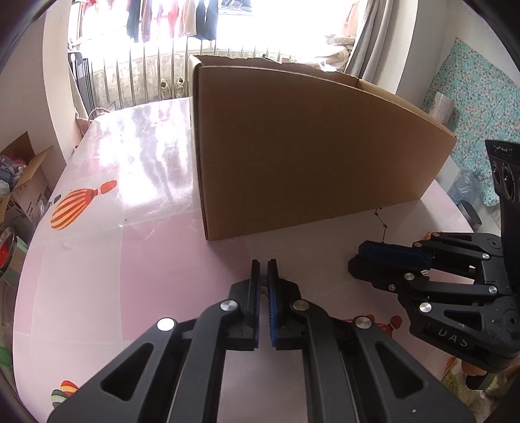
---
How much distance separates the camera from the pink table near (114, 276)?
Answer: roughly 0.116 m
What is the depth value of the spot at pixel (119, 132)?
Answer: roughly 0.258 m
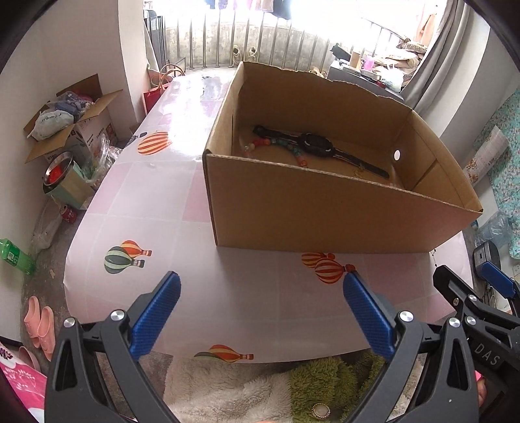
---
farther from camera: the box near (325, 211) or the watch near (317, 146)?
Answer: the watch
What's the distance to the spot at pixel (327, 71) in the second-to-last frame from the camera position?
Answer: roughly 0.248 m
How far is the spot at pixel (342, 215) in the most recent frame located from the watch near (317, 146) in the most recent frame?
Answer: roughly 0.175 m
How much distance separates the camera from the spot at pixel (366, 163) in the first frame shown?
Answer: roughly 0.136 m
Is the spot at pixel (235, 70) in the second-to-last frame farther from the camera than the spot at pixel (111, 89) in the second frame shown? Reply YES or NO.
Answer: NO
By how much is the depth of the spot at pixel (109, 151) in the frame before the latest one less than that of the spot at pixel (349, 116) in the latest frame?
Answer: 0.048 m
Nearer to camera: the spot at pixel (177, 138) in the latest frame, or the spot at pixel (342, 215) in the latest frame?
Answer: the spot at pixel (342, 215) in the latest frame
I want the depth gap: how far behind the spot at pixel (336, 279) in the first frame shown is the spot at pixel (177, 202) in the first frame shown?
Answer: roughly 0.031 m
